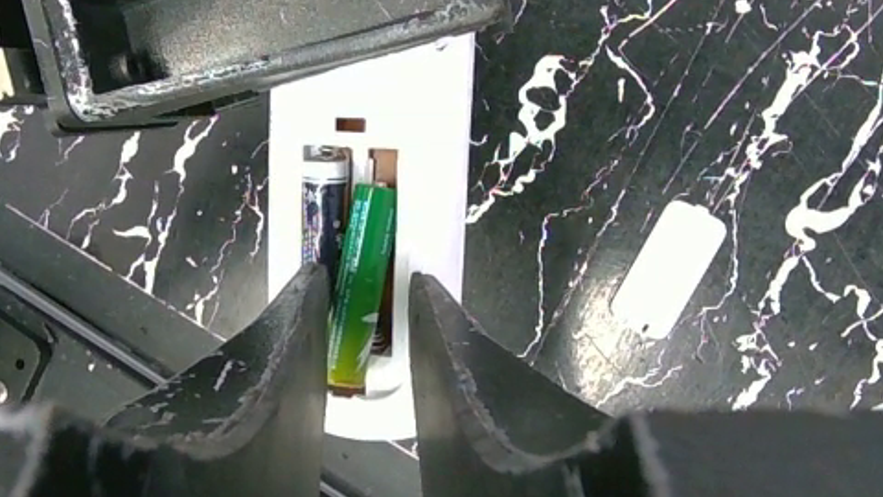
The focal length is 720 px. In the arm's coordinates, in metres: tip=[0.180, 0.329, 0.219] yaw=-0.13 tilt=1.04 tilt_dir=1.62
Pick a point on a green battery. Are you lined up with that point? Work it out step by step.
Green battery: pixel (366, 254)
Where the gripper would land, going straight down: (366, 297)
Offset right in the image: about 0.001 m
Offset up in the image: about 0.009 m
Image right, in the arm's axes = (cos(yaw), sin(yaw)) = (cos(-0.13), sin(-0.13)) = (0.992, -0.130)
Image up, in the arm's axes = (-sin(yaw), cos(yaw)) = (0.130, 0.992)
Move = offset right * image right + offset up * image up = 0.001 * (0.992, -0.130) + 0.009 * (0.130, 0.992) = (0.002, 0.009) m
Target = tip + move = (0.180, 0.329) + (0.002, 0.009) = (0.182, 0.338) m
Distance to move = sqrt(0.002^2 + 0.009^2) = 0.009 m
Lined up (within 0.02 m)? 0.009 < 0.02, so yes
